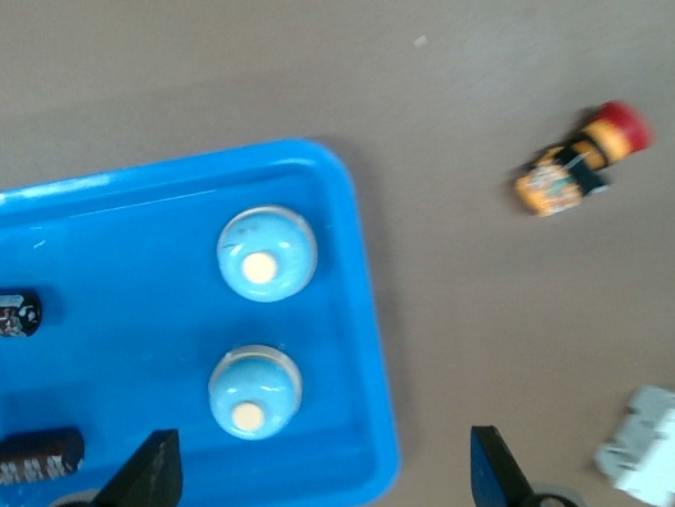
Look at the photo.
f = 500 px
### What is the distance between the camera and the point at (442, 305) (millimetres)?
Approximately 351 millimetres.

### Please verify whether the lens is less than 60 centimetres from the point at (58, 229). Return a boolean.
True

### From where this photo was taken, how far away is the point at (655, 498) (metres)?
Approximately 0.352 metres.

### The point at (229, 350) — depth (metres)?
Approximately 0.358 metres.

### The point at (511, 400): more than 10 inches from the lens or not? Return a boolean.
True

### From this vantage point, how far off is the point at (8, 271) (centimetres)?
Approximately 34.1 centimetres.

